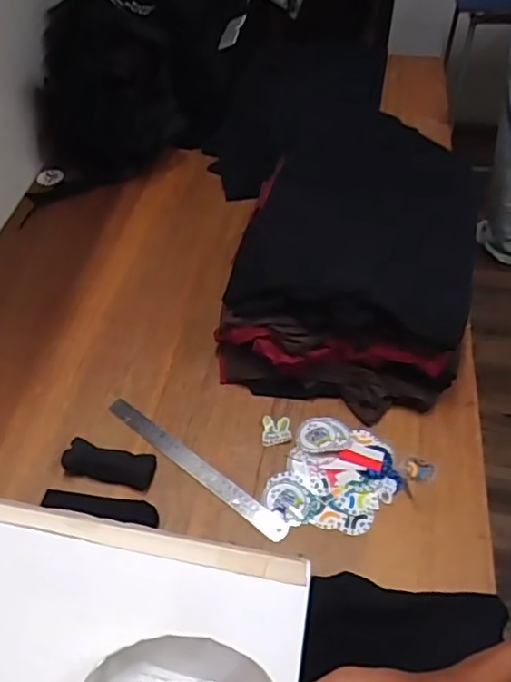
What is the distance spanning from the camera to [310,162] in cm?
118.6

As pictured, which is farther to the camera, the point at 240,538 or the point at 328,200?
the point at 328,200

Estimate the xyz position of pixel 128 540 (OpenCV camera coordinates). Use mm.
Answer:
(-127, 200, 586)

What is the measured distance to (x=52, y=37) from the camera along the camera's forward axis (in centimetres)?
120.8

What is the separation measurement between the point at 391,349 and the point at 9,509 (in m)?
0.533

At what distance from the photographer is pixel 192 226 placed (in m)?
1.131

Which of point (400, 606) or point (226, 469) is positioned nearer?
point (400, 606)

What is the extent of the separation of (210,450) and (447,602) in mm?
357

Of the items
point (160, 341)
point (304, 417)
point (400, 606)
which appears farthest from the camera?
point (160, 341)

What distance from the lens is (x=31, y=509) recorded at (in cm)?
60.7

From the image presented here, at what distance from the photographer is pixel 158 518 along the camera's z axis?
0.783 meters

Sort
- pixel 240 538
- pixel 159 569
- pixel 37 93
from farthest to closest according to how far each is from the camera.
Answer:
pixel 37 93 > pixel 240 538 > pixel 159 569

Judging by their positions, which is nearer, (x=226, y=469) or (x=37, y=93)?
(x=226, y=469)

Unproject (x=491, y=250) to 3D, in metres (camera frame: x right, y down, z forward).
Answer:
(0.848, -0.326, 2.217)

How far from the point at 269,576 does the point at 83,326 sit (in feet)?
1.914

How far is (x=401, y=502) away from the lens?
799 millimetres

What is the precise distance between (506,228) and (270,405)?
160.9 centimetres

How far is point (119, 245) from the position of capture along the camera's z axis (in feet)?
3.630

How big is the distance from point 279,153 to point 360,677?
3.270ft

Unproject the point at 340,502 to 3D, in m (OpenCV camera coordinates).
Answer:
(0.112, 0.214, 0.792)

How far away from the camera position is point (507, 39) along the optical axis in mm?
2081

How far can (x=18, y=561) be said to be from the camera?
1.845 feet

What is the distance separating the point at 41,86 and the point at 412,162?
0.782m
